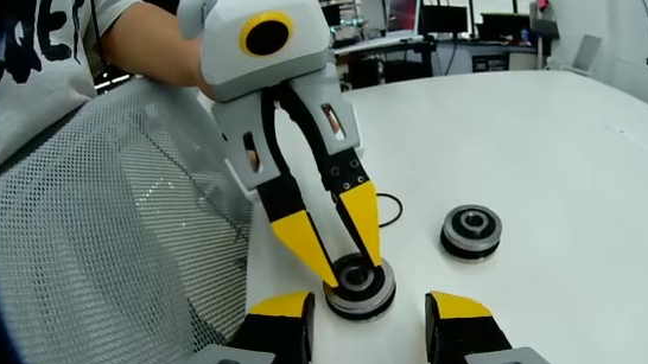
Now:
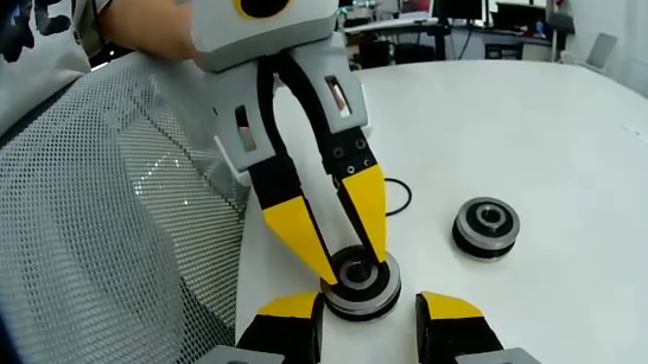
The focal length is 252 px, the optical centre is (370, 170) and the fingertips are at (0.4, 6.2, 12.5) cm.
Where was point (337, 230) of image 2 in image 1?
[337, 240]
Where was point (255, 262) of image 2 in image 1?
[262, 273]
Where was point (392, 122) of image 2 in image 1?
[383, 139]
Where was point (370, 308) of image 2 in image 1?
[368, 307]
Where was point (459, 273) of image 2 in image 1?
[449, 274]
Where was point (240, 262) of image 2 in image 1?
[246, 276]
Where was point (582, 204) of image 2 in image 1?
[565, 205]
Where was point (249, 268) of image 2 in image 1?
[256, 279]
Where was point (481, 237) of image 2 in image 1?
[466, 240]
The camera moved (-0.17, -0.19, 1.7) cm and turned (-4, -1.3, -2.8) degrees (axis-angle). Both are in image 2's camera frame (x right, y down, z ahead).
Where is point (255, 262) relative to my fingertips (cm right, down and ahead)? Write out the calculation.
Match in image 1: (262, 273)
Lens distortion: too large to triangulate
Depth ≈ 15.1 cm
Right of the camera ≈ -7.8 cm
Down from the camera ≈ 6.3 cm
From the fingertips = (right, down, depth) − fingertips = (-7.8, 6.3, 15.1) − (0.4, 6.2, 12.5) = (-8.2, 0.1, 2.6) cm
Would closing now pinch that exact spot? no
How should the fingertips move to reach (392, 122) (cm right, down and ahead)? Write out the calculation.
Match in image 1: (383, 139)
Lens distortion: small
With the camera's turn undone = (383, 139) rotated by (4, 1.3, 2.8) degrees = (391, 122)
Shift in x = 391 − 392 = -1 px, too small to triangulate
Depth ≈ 30.6 cm
Right of the camera = (x − centre x) × depth / focal length = (392 − 370) × 30.6 / 252 = 2.7 cm
Down from the camera = (y − centre y) × depth / focal length = (122 − 170) × 30.6 / 252 = -5.8 cm
From the fingertips = (right, down, depth) − fingertips = (2.7, -5.8, 30.6) − (0.4, 6.2, 12.5) = (2.3, -12.0, 18.1) cm
Would closing now pinch that exact spot? no
